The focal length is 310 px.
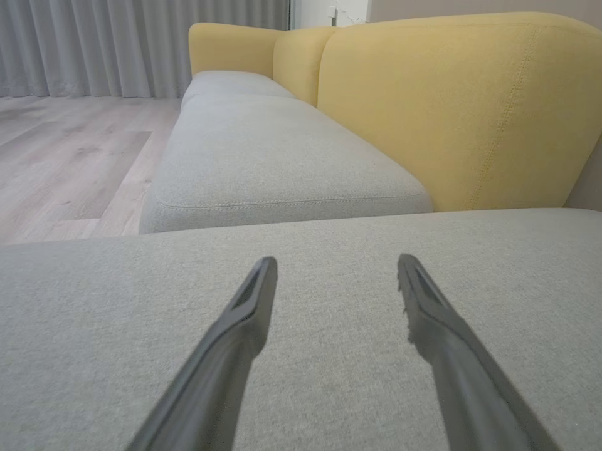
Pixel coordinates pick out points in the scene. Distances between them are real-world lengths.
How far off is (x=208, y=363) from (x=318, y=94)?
1.549 meters

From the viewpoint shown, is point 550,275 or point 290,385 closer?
point 290,385

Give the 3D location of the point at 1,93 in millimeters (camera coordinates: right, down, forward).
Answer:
(-2745, -1219, 2998)

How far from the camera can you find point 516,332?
0.732ft

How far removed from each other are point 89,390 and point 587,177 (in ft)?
2.974

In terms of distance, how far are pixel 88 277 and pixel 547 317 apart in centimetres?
40.6

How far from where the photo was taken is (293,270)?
0.957 ft

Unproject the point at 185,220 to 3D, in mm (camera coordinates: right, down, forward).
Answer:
(-180, -8, 505)

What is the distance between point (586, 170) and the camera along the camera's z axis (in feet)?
2.018

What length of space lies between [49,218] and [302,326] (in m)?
1.239

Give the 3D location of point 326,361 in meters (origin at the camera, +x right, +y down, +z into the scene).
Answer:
(0.017, 0.092, 0.203)

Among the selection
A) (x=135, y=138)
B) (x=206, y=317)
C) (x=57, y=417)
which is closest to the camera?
(x=57, y=417)

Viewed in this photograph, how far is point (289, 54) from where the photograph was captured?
1.949m

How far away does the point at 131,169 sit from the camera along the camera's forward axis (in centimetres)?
154.5

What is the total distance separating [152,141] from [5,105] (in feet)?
5.665

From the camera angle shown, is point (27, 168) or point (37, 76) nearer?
point (27, 168)

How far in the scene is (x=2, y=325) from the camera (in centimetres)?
23.4

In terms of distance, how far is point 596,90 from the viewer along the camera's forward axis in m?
0.507

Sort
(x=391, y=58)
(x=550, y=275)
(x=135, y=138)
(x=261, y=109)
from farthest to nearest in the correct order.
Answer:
(x=135, y=138), (x=261, y=109), (x=391, y=58), (x=550, y=275)

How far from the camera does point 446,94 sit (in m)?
0.633

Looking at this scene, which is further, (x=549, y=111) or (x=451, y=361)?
(x=549, y=111)

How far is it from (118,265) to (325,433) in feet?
0.816

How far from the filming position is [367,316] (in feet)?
0.779
